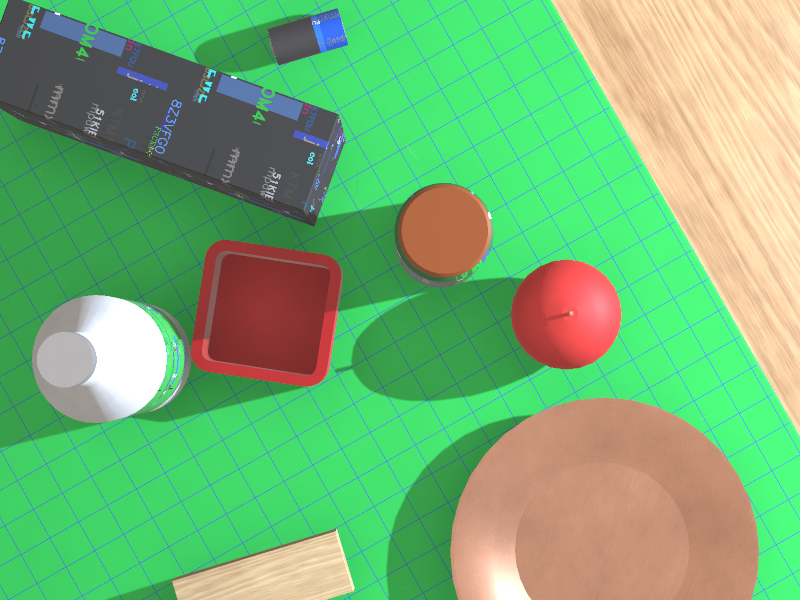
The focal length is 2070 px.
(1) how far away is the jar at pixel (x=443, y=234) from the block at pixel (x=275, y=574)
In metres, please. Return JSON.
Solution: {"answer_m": 0.27}
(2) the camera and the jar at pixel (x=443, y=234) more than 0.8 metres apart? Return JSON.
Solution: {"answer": true}
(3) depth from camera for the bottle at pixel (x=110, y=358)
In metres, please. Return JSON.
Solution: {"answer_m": 1.18}
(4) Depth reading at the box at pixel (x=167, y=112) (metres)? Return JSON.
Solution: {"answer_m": 1.27}
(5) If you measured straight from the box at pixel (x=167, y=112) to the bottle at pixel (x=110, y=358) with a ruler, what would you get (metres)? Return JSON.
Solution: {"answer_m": 0.17}
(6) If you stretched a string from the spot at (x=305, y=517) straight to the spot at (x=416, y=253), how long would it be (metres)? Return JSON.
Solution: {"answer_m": 0.24}
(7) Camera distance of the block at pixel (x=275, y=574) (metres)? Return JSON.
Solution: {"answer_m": 1.39}
